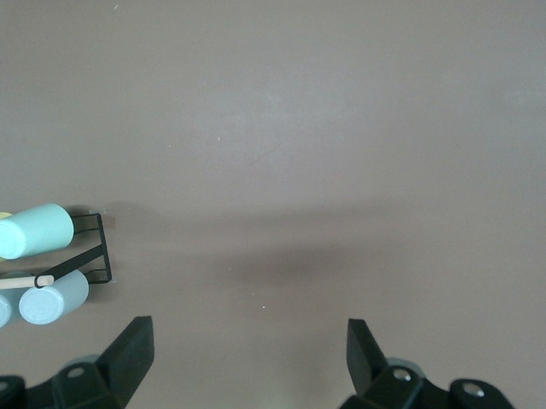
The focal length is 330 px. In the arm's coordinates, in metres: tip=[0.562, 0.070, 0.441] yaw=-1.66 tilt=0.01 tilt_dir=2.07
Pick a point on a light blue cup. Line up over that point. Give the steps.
Light blue cup: pixel (43, 229)
Where the gripper would land: (268, 209)
Error right in the image ≈ -0.324 m
Error up in the image ≈ -0.008 m
Image right, in the arm's axes = (cos(yaw), sin(yaw)) = (cos(-1.66), sin(-1.66)) = (-0.089, -0.996)
Image up, in the arm's axes = (-sin(yaw), cos(yaw)) = (0.996, -0.089)
Move = error right × image right + error up × image up = -0.324 × (-0.089, -0.996) + (-0.008) × (0.996, -0.089) = (0.021, 0.323) m
Target = tip + move = (0.562, 0.070) + (0.021, 0.323) = (0.583, 0.393) m
Distance to move = √(0.021² + 0.323²) = 0.324 m
Lined up already (within 0.02 m)? 0.324 ≥ 0.02, so no
